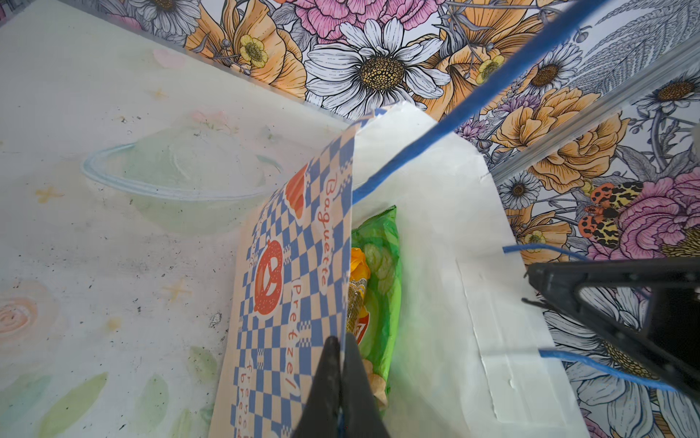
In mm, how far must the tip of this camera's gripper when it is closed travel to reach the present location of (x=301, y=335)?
24

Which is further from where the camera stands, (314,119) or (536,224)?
(536,224)

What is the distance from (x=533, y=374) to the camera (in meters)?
0.199

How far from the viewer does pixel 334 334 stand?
0.091 m

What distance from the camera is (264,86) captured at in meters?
0.576

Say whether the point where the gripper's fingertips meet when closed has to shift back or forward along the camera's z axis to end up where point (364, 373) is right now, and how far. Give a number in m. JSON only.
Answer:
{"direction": "back", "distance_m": 0.021}

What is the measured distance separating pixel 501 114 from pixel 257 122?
2.117 ft

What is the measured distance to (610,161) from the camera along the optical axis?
0.626 m

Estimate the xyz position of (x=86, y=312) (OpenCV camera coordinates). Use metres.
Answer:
(-0.277, 0.104, 0.267)

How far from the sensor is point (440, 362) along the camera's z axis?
22.7cm

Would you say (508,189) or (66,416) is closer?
(66,416)

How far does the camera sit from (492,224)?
0.244 meters

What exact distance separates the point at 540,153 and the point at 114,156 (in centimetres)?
103.9

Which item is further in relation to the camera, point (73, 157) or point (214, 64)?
point (214, 64)

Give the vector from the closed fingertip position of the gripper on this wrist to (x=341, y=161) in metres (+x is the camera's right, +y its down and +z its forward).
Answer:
(0.001, -0.071, 0.015)

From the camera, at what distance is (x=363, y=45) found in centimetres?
52.5

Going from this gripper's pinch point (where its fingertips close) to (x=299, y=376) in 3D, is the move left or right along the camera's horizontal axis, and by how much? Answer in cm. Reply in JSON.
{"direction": "left", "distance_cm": 1.7}

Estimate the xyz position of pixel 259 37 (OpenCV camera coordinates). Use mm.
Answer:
(-169, -338, 509)

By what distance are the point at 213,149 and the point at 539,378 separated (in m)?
0.499

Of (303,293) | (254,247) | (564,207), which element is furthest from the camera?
(564,207)

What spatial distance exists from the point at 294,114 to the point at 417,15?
0.309m

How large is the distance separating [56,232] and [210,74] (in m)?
0.362

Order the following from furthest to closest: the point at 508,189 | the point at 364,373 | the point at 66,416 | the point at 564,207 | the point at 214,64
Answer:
1. the point at 508,189
2. the point at 564,207
3. the point at 214,64
4. the point at 66,416
5. the point at 364,373

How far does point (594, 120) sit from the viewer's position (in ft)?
2.173

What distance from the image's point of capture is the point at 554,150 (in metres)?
0.742

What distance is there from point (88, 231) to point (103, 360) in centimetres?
14.3

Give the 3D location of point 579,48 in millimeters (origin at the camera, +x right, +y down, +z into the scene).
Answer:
(531, -336, 544)
